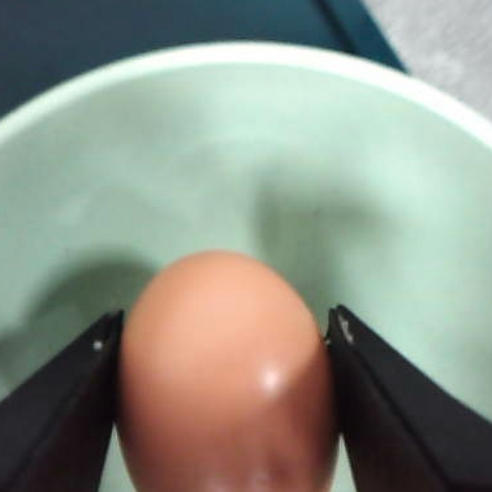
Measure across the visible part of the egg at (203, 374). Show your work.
Actual span ≈ 3.9 cm
Endpoints: (119, 374), (331, 374)
Apparent span = 331 - 119 = 212 px
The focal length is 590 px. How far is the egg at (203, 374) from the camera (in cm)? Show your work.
Depth = focal length * actual span / apparent span = 590 * 3.9 / 212 = 10.9 cm
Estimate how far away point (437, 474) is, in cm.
7.2
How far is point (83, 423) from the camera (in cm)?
9.4
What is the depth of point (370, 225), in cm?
13.6
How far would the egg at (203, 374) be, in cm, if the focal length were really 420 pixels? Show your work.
Depth = focal length * actual span / apparent span = 420 * 3.9 / 212 = 7.7 cm
